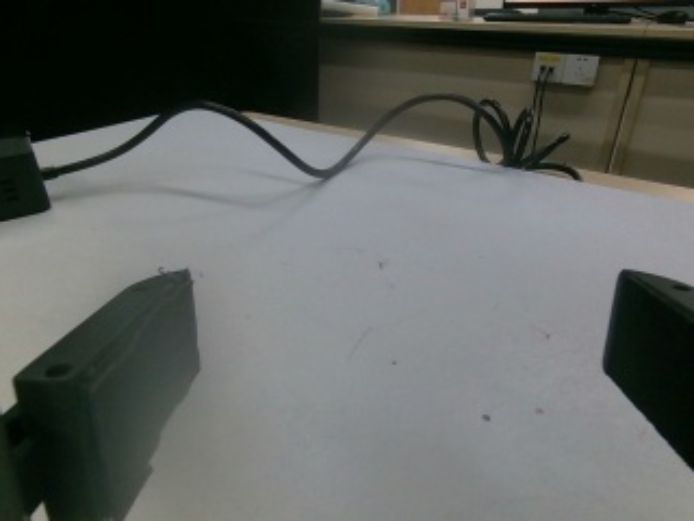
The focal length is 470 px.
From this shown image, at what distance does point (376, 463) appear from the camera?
0.165 meters

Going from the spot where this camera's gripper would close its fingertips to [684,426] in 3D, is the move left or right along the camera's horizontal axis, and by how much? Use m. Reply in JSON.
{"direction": "right", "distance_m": 0.044}

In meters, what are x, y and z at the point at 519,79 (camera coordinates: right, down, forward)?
(0.524, -0.550, 1.412)

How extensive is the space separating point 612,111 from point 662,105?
0.395ft

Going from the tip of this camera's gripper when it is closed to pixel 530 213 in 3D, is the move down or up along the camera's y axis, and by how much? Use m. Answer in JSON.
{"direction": "up", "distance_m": 0.041}

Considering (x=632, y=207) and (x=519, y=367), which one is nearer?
(x=519, y=367)

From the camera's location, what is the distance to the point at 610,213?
34.8 centimetres

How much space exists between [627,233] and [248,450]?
0.939 ft

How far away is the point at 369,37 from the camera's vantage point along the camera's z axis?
5.340 feet

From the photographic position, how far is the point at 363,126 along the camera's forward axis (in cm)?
179.1

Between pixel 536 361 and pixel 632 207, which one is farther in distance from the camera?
pixel 632 207

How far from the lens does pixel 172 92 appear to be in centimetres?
114.1

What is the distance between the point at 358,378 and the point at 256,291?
3.46 inches

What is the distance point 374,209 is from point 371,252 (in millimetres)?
68

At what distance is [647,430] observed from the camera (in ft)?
0.570

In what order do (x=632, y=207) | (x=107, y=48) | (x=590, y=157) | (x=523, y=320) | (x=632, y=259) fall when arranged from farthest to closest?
(x=590, y=157) > (x=107, y=48) > (x=632, y=207) > (x=632, y=259) > (x=523, y=320)

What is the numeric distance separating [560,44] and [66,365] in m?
1.527

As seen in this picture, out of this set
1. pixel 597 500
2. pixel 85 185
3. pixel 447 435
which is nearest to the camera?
pixel 597 500

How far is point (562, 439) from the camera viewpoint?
17.2 centimetres

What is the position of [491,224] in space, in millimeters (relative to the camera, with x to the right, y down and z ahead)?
(103, -25, 334)

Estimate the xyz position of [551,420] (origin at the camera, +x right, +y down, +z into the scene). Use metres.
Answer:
(0.080, 0.062, 0.180)

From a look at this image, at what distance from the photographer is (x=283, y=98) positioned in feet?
4.739

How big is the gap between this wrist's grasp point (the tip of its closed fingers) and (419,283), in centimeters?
15.8

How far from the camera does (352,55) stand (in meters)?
1.692

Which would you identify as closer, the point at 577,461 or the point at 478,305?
the point at 577,461

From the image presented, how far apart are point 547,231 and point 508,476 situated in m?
0.207

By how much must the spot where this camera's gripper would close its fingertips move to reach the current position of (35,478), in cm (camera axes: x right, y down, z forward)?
(-5.2, 2.2, -5.0)
